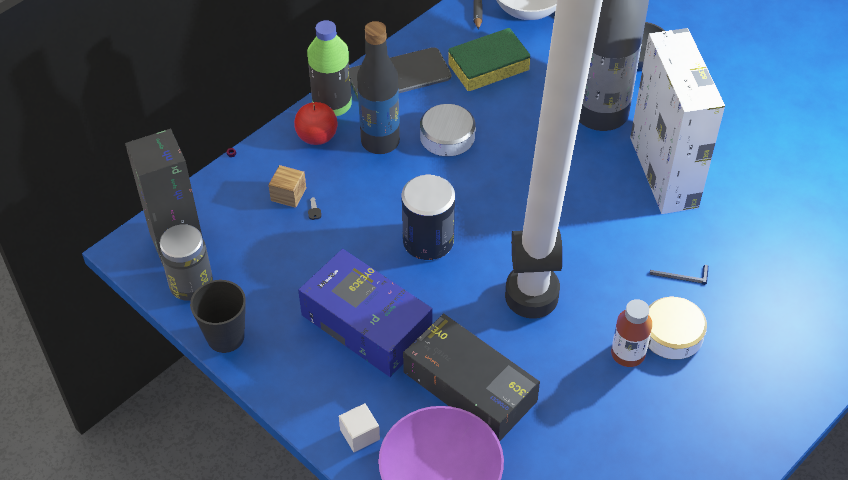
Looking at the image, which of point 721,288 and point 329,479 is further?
point 721,288

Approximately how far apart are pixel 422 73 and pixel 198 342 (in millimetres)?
594

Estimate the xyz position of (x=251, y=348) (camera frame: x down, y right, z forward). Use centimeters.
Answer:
(14.8, -23.5, 178.2)

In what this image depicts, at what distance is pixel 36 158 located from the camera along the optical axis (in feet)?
7.020

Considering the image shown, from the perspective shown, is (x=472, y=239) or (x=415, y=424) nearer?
(x=415, y=424)

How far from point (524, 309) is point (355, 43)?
3.310ft

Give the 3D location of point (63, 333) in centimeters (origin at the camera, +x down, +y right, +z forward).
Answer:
(17.6, -67.9, 246.0)

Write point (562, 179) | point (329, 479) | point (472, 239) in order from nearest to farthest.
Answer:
point (562, 179) < point (329, 479) < point (472, 239)

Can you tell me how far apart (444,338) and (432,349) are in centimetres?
2.4

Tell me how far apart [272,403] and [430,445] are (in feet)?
0.718

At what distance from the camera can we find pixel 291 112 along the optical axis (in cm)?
205.3

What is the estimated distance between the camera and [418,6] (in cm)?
272.4

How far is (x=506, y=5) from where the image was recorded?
84.02 inches

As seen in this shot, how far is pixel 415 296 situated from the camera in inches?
72.22

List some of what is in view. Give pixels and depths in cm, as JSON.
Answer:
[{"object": "block", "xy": [359, 427], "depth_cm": 166.2}, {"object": "bottle", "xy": [632, 334], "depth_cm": 170.4}]

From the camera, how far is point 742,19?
7.153 feet

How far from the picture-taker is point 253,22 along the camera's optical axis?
235.4 centimetres

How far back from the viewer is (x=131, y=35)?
2141mm
